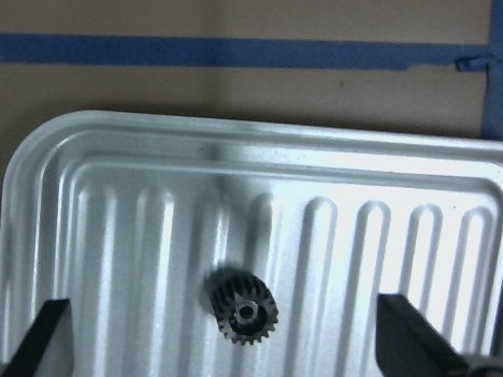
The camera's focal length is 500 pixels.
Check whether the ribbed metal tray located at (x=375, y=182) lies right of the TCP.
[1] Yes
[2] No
[1]
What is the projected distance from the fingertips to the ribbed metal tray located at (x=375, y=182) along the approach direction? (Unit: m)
0.023 meters
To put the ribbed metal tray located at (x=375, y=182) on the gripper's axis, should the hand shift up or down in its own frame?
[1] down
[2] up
[2]
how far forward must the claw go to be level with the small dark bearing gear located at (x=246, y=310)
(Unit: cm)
1.4 centimeters
